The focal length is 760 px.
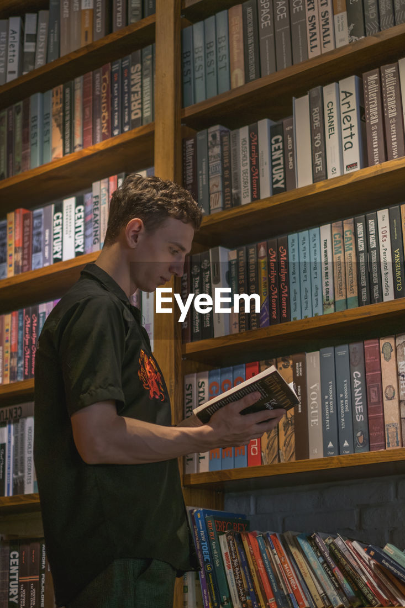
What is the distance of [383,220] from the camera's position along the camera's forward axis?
1.85 meters

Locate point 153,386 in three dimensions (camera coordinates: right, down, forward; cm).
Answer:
(-9, 16, 146)

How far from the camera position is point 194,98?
228cm

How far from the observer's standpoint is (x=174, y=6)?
7.56 feet

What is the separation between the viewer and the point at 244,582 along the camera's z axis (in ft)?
5.95

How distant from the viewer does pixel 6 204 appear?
2795 millimetres

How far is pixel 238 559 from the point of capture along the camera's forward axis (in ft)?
6.04

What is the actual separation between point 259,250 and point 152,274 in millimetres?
535

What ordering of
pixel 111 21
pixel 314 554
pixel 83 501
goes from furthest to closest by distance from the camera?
pixel 111 21, pixel 314 554, pixel 83 501

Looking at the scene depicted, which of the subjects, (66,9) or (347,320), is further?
(66,9)

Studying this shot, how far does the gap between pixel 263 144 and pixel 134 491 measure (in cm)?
112

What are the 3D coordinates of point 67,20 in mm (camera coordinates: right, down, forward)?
(-463, -972, 2617)

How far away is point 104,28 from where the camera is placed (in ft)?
8.26

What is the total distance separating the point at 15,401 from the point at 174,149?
1.02m

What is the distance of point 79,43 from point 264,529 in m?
1.67

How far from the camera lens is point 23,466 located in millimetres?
2305

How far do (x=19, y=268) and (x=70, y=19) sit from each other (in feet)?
2.87

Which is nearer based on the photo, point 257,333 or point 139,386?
point 139,386

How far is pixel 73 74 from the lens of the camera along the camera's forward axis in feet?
8.72

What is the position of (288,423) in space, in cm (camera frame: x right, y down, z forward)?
(21, 29, 188)

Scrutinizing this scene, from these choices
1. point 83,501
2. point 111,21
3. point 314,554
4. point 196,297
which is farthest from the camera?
point 111,21

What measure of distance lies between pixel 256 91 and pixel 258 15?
9.5 inches

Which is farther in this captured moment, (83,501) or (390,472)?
(390,472)
